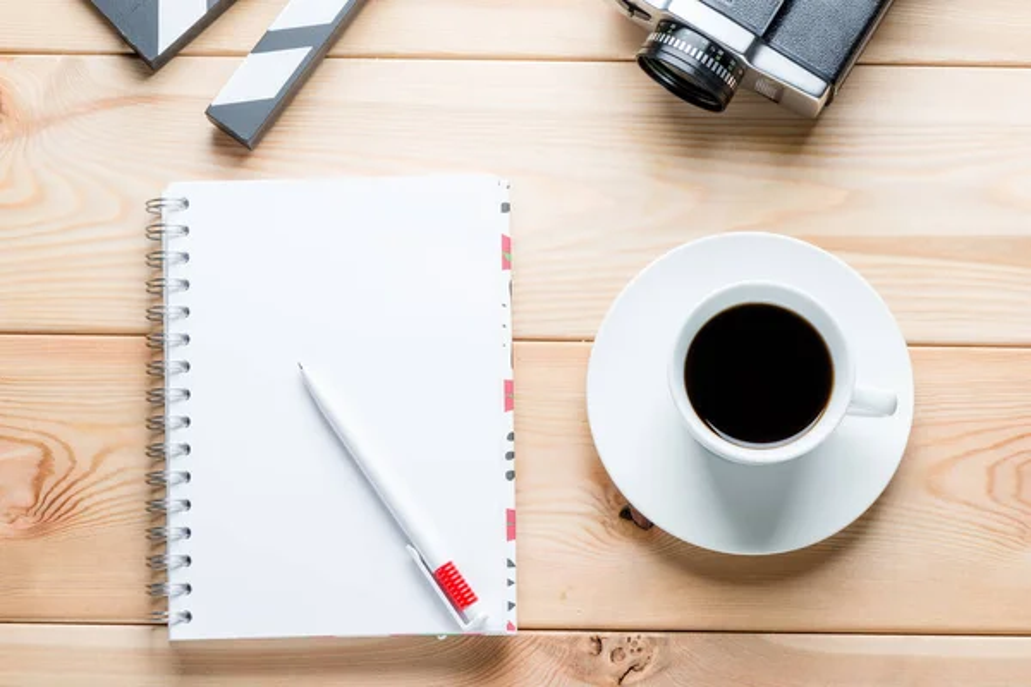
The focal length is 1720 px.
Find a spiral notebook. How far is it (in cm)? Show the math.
Pixel: (262, 421)
Edges: (306, 634), (351, 181)
Apparent span = sqrt((351 - 306)^2 + (634 - 181)^2) = 455 px
Real span: about 21.1 cm
Depth = focal length * real span / apparent span = 1720 * 21.1 / 455 = 79.8 cm
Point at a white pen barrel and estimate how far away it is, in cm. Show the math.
Pixel: (380, 474)
Edges: (305, 371), (444, 564)
Apparent span = sqrt((444 - 305)^2 + (564 - 371)^2) = 238 px
Real span: about 10.8 cm
Depth = focal length * real span / apparent span = 1720 * 10.8 / 238 = 78.1 cm
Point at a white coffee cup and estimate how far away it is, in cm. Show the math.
Pixel: (837, 394)
Edges: (676, 339), (890, 414)
Apparent span = sqrt((890 - 676)^2 + (414 - 339)^2) = 227 px
Real span: about 9.6 cm
Depth = focal length * real span / apparent span = 1720 * 9.6 / 227 = 72.7 cm
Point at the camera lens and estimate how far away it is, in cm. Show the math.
Pixel: (691, 66)
Edges: (646, 40), (736, 91)
Apparent span = sqrt((736 - 646)^2 + (91 - 40)^2) = 103 px
Real span: about 4.6 cm
Depth = focal length * real span / apparent span = 1720 * 4.6 / 103 = 76.8 cm
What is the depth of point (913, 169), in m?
0.80
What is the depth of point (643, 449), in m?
0.77
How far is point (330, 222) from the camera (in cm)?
80.1
